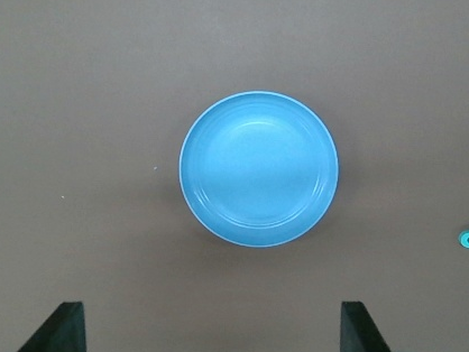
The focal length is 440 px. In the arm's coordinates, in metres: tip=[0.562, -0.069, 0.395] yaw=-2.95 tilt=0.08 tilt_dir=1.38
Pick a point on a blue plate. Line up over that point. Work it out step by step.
Blue plate: at (258, 156)
Spot straight below the gripper: (242, 145)
Offset right in the picture ~ 0.020 m
Offset up in the picture ~ -0.013 m
Picture right, in the arm's axes = (cos(yaw), sin(yaw)) = (cos(-2.95), sin(-2.95)) = (-0.982, -0.190)
Picture up, in the arm's axes = (-sin(yaw), cos(yaw)) = (0.190, -0.982)
Move = offset right * picture right + offset up * picture up = 0.020 * (-0.982, -0.190) + (-0.013) * (0.190, -0.982) = (-0.022, 0.009) m
New position = tip + move = (0.562, -0.069) + (-0.022, 0.009) = (0.540, -0.060) m
Distance to move = sqrt((-0.022)**2 + 0.009**2) = 0.024 m
Lined up before moving (within 0.02 m)? 0.024 >= 0.02, so no
